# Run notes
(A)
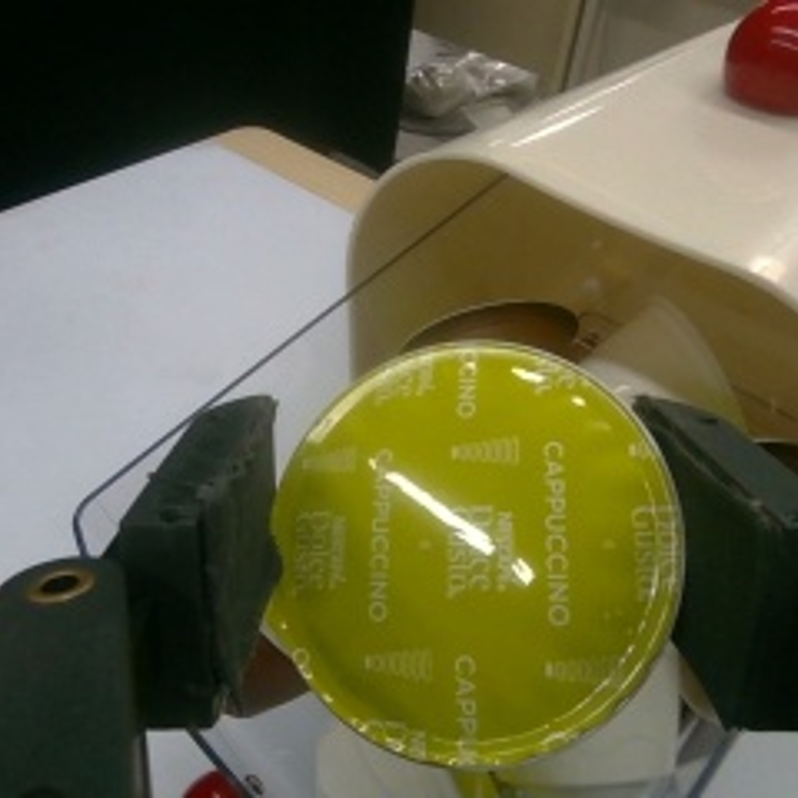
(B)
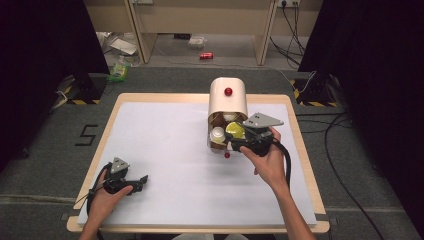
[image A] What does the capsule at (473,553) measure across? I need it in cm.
I'd estimate 4.9 centimetres.
